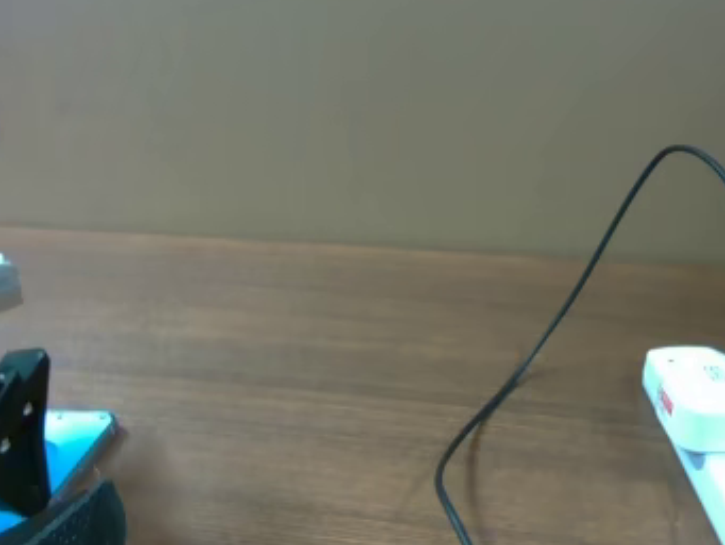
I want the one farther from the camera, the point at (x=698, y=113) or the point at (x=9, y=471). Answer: The point at (x=698, y=113).
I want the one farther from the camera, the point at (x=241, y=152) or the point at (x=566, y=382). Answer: The point at (x=241, y=152).
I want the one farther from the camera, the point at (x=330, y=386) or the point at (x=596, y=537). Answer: The point at (x=330, y=386).
